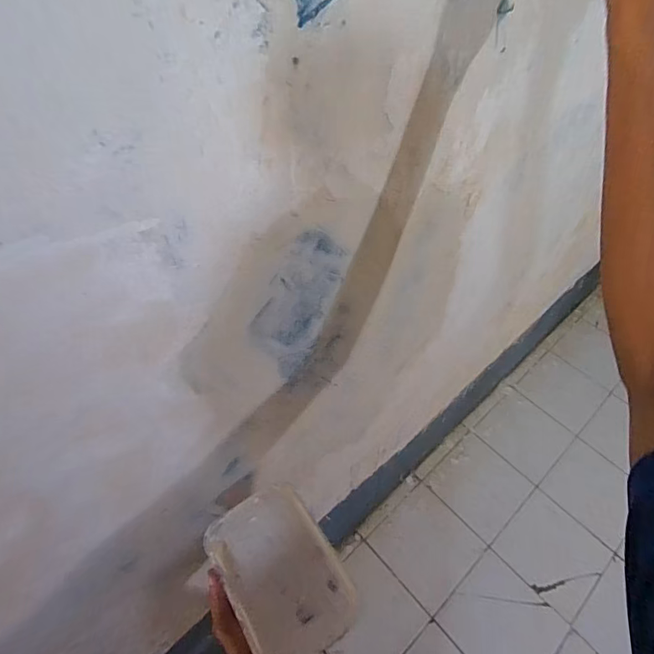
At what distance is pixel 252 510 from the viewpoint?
21.63 inches

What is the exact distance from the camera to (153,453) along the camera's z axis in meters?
0.43

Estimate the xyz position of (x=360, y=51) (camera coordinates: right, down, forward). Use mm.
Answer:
(24, -197, 307)

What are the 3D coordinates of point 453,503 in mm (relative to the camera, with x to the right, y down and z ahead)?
(483, 672, 1641)

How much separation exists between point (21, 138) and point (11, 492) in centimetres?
26.4

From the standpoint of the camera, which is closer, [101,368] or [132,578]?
[101,368]

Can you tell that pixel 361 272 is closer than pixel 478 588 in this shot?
Yes

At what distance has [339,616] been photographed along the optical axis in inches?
19.79

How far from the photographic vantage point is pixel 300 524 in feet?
1.79

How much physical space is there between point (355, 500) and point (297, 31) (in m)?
1.54

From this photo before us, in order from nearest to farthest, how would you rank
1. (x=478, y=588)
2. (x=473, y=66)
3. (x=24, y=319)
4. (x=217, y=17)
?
(x=217, y=17) < (x=24, y=319) < (x=473, y=66) < (x=478, y=588)

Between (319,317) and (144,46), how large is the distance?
1.030 ft

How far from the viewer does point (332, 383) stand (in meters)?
0.62

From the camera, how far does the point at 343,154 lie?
1.171 ft

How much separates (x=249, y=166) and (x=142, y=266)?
0.10m

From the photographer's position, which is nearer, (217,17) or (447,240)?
(217,17)

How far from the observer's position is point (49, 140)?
215 millimetres

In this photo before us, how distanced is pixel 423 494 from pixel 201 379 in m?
1.45

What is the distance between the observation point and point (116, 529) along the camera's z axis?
0.46m

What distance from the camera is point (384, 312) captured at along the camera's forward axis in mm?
601

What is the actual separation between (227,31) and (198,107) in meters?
0.04

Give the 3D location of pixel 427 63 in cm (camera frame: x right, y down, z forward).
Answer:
(8.5, -22.2, 36.0)

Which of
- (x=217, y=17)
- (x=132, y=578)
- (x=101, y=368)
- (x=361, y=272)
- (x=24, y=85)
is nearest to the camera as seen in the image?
(x=24, y=85)
